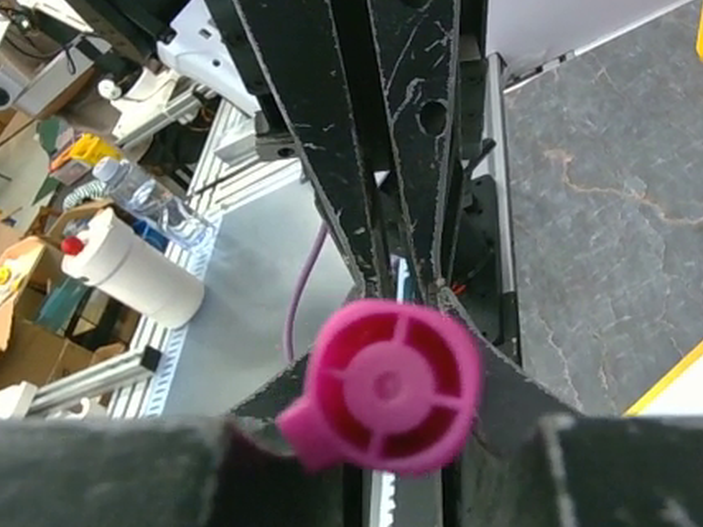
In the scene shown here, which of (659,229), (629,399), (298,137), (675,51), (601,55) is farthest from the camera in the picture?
(601,55)

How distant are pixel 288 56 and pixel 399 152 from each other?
0.04 metres

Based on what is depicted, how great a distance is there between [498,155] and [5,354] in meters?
2.10

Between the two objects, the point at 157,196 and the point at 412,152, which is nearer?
the point at 412,152

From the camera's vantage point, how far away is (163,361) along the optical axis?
867 millimetres

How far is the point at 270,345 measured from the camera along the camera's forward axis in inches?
29.10

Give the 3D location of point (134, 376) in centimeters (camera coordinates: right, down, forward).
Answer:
(-27.7, 14.3, 86.4)

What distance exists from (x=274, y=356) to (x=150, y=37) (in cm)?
37.1

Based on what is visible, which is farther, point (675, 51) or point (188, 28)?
point (675, 51)

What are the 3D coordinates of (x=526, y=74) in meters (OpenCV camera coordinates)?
(0.209, -0.226, 0.743)

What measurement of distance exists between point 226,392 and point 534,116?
45.7cm

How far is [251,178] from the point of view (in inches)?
39.27

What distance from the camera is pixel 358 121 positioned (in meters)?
0.17

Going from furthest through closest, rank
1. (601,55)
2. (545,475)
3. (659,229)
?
(601,55) → (659,229) → (545,475)

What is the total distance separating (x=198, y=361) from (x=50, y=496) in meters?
0.81

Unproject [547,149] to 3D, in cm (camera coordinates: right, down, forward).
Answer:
(19.9, -11.6, 63.4)

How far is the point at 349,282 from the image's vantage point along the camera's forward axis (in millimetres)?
716

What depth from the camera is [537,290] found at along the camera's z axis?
54.9 centimetres

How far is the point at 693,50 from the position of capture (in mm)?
575

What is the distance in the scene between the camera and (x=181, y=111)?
1.35 m

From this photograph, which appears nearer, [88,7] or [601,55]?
[88,7]

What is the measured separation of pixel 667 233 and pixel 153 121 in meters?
1.14

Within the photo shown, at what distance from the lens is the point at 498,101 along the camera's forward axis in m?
0.72
